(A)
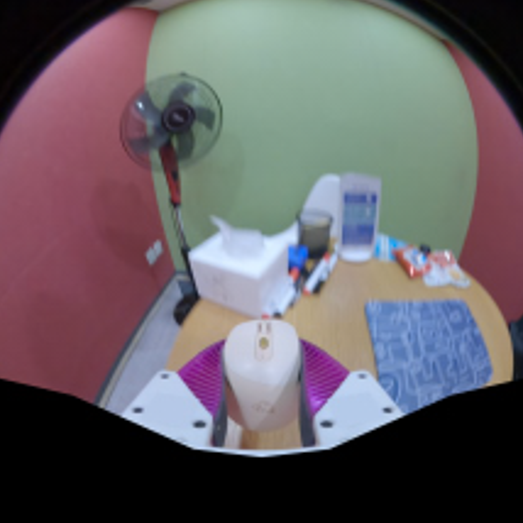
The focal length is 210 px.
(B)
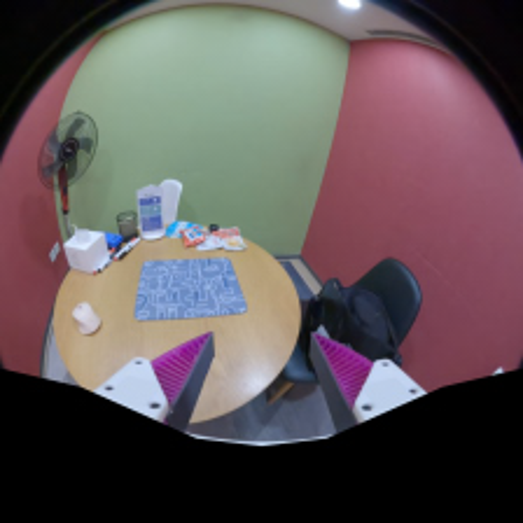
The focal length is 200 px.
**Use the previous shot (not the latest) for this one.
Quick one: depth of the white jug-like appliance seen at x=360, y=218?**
That's 454 millimeters.

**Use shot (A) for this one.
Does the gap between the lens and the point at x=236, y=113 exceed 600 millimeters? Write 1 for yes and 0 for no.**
1

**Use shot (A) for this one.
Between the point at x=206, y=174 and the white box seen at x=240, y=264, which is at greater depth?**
The point at x=206, y=174 lies farther out.

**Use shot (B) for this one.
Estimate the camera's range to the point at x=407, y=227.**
About 1032 millimeters.

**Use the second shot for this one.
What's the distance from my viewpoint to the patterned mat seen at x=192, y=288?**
I'd estimate 550 millimeters.

